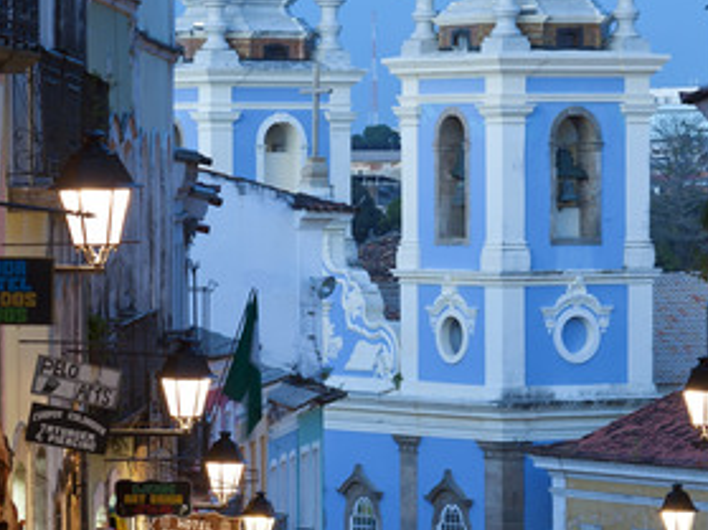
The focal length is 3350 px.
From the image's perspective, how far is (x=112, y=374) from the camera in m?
22.1

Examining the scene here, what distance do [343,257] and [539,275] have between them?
4.57 meters

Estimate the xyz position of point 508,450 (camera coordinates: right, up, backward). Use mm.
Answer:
(3519, -4210, -76212)

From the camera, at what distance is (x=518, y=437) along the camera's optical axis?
3008 inches

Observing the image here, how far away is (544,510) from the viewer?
7562cm

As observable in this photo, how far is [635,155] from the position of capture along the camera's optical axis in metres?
77.2

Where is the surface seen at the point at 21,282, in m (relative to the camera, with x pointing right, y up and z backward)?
(-1.67, -0.09, -16.86)

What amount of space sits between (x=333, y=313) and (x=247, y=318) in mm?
48806

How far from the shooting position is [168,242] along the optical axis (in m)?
36.8

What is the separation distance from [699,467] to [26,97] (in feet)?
146

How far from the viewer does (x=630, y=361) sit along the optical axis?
78573 mm

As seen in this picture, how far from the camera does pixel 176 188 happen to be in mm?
39620

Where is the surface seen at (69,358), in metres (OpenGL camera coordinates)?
(-2.02, -0.67, -23.76)

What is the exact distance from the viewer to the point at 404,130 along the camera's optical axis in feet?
256

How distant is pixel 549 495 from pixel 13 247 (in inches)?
2143

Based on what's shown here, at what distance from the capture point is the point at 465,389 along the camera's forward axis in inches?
3056

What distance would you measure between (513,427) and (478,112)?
722 centimetres
